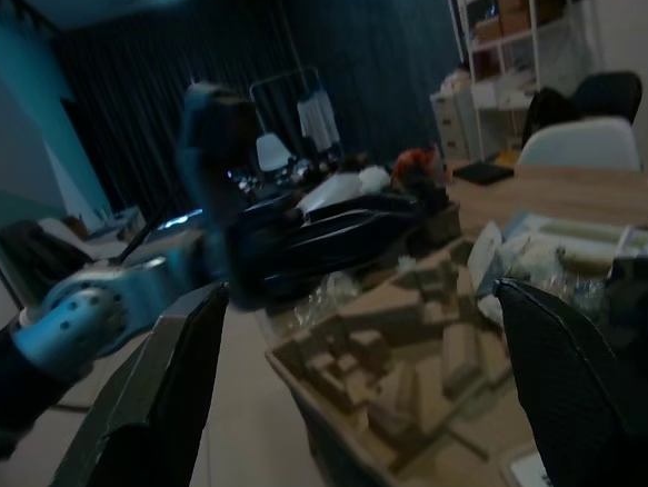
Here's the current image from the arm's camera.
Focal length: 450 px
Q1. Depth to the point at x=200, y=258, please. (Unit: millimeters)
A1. 276 millimeters

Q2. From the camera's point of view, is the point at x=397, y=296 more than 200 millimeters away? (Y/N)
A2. Y

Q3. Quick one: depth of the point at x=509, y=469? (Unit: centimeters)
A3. 30.0 centimeters

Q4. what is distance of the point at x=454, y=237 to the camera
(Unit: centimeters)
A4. 73.2 centimeters

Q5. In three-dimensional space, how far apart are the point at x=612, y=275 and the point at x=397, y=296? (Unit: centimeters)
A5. 20.4 centimeters

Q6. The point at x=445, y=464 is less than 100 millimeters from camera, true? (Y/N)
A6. N

